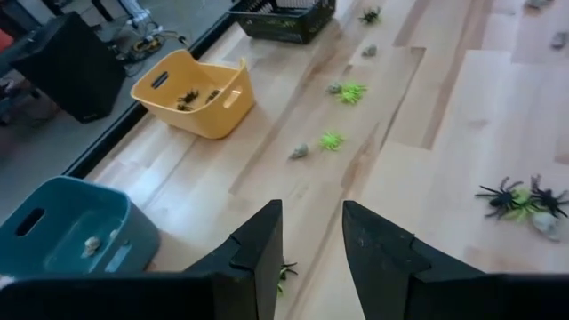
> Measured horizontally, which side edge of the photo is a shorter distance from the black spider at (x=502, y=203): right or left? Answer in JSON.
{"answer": "right"}
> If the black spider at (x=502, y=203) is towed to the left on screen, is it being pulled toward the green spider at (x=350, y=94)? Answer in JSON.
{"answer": "yes"}
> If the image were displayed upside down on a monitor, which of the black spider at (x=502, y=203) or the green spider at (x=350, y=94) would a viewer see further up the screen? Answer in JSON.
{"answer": "the black spider"}
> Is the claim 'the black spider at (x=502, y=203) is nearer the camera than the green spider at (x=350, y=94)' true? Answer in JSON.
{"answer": "yes"}
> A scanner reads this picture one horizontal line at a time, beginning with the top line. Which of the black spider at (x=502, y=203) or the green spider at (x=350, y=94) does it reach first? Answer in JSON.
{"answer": "the green spider"}
